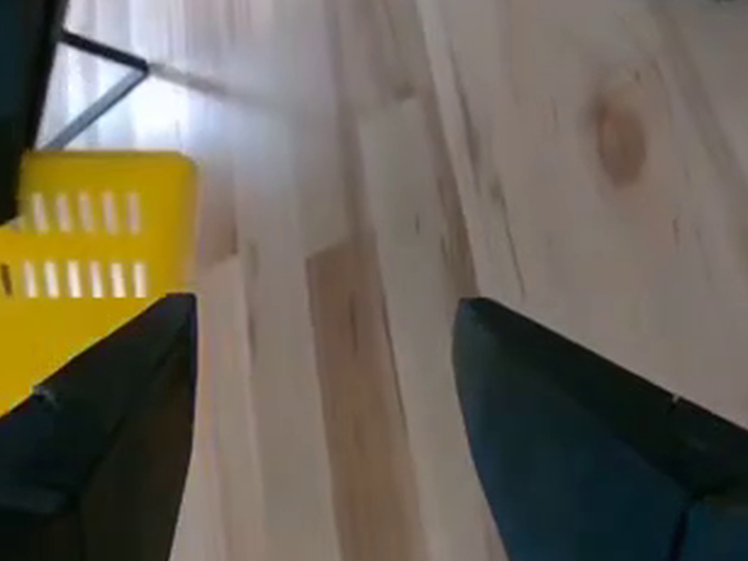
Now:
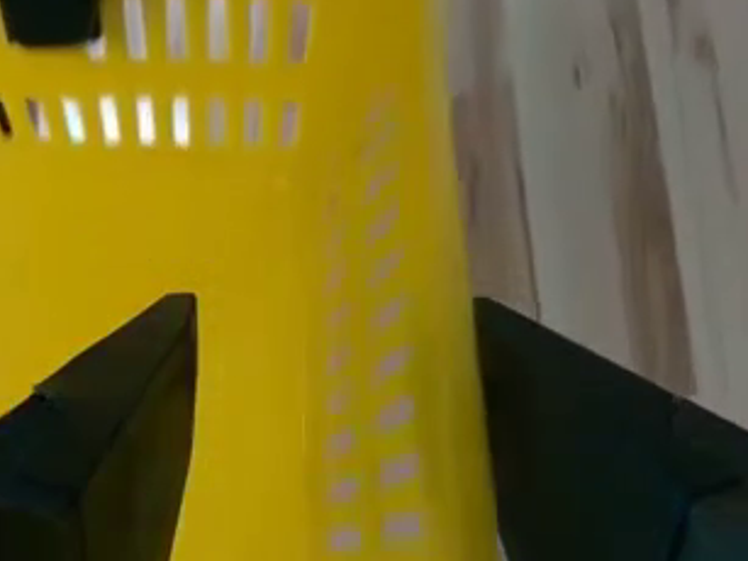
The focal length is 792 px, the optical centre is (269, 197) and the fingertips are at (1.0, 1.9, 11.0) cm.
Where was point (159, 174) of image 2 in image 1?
[62, 315]
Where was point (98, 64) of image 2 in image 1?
[20, 239]
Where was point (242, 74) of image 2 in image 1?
[104, 243]
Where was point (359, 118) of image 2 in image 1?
[183, 268]
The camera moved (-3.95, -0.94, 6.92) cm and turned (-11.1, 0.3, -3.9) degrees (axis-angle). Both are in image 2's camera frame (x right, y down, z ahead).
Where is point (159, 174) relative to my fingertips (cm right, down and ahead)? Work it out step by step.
In image 1: (62, 315)
Lens distortion: small
Corrected for the turn = (62, 315) rotated by (11.1, -0.3, 3.9) degrees = (57, 146)
Shift in x = 57 − 159 = -102 px
Pixels from centre = 57 − 269 = -212 px
Depth = (focal length × move right − pixels from centre × move ahead) / shift = (792 × (-3.95) − (-212) × 6.92) / (-102) = (-3128.4 − (-1467.04)) / (-102) = -1661.36 / (-102) = 16.3 cm
Right of the camera = (x − centre x) × depth / focal length = (159 − 269) × 16.3 / 792 = -2.3 cm
Down from the camera = (y − centre y) × depth / focal length = (174 − 197) × 16.3 / 792 = -0.5 cm
From the fingertips = (right, down, depth) − fingertips = (-2.3, -0.5, 16.3) − (1.0, 1.9, 11.0) = (-3.3, -2.4, 5.3) cm
If I closed now, would that point be between the fingertips? no
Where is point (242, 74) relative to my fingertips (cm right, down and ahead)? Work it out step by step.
In image 1: (104, 243)
Lens distortion: small
Corrected for the turn = (104, 243) rotated by (11.1, -0.3, 3.9) degrees = (101, 77)
Shift in x = 101 − 242 = -141 px
Pixels from centre = 101 − 269 = -168 px
Depth = (focal length × move right − pixels from centre × move ahead) / shift = (792 × (-3.95) − (-168) × 6.92) / (-141) = (-3128.4 − (-1162.56)) / (-141) = -1965.84 / (-141) = 13.9 cm
Right of the camera = (x − centre x) × depth / focal length = (242 − 269) × 13.9 / 792 = -0.5 cm
Down from the camera = (y − centre y) × depth / focal length = (74 − 197) × 13.9 / 792 = -2.2 cm
From the fingertips = (right, down, depth) − fingertips = (-0.5, -2.2, 13.9) − (1.0, 1.9, 11.0) = (-1.5, -4.1, 2.9) cm
If I closed now, would that point be between the fingertips? no
